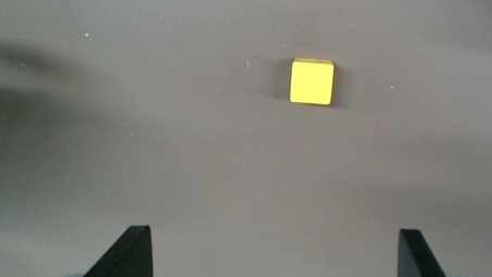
Q1. Forward gap along the gripper's pointing direction between gripper tips and the small yellow block seen at (312, 82)? Round it.
A1. 35 centimetres.

Q2. Should the arm shift up or down, in the image from its camera, to be aimed at the small yellow block seen at (312, 82)?
A2. Up.

Q3. how much left or right till im lined up with the small yellow block seen at (312, 82)
Round it.
A3. Right: 2 centimetres.

